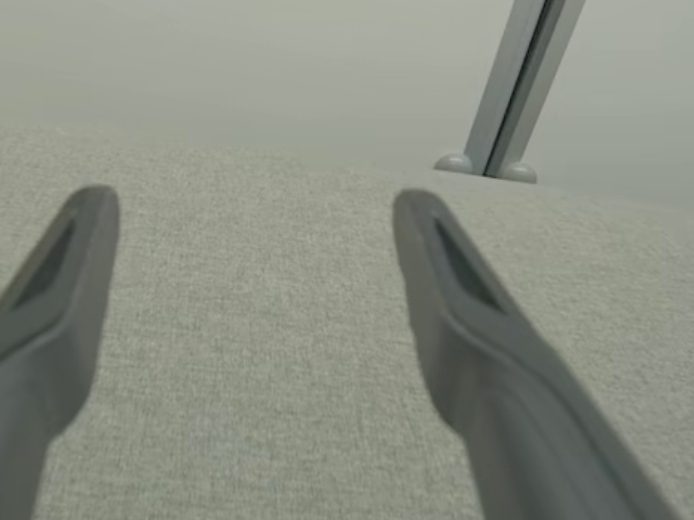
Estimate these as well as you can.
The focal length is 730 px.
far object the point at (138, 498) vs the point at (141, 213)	The point at (141, 213)
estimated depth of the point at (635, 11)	697 millimeters
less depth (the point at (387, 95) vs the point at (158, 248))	The point at (158, 248)
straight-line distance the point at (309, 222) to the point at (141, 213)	85 millimeters
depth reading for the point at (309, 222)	374 millimeters
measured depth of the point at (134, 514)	223 millimeters
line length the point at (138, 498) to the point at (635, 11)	659 millimeters
